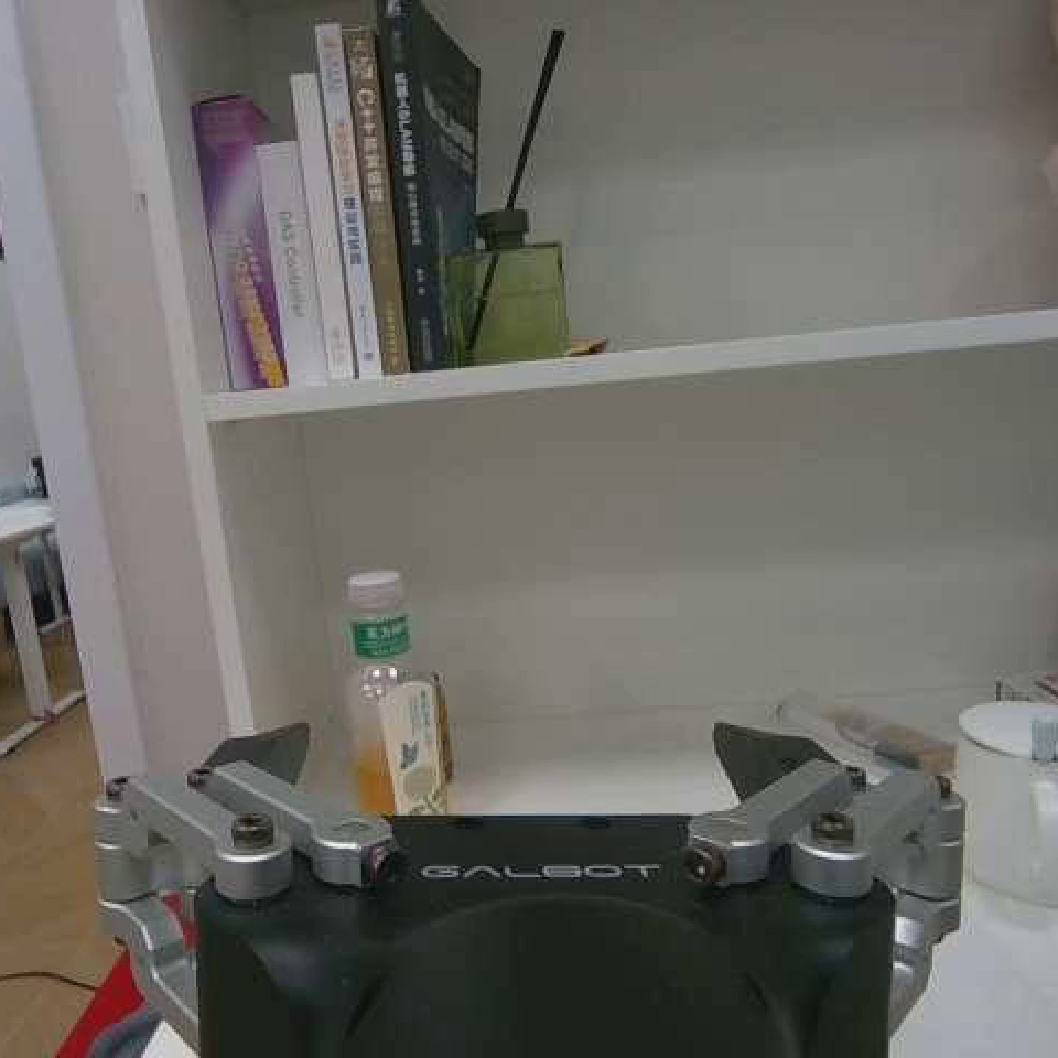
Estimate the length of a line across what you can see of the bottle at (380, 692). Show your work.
Actual span ≈ 6.8 cm
Edges: (346, 696), (436, 688)
Apparent span = √((436 - 346)² + (696 - 688)²) = 90 px
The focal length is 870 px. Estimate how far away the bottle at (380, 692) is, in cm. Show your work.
Depth = focal length · actual span / apparent span = 870 · 6.8 / 90 = 65.7 cm
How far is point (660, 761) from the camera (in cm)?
75.2
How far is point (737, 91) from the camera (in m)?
0.75
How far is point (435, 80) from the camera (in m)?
0.64
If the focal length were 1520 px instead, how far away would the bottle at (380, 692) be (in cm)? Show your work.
Depth = focal length · actual span / apparent span = 1520 · 6.8 / 90 = 114.8 cm
